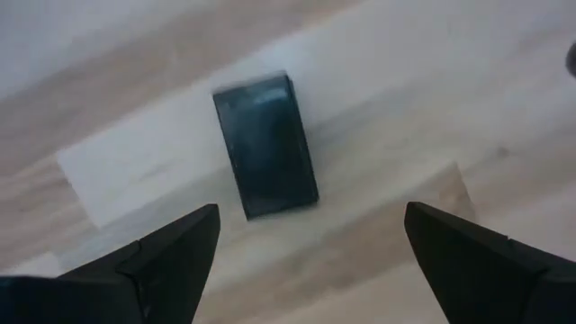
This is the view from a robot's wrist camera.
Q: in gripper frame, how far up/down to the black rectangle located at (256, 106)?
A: 35mm up
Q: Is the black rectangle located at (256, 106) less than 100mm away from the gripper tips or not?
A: Yes
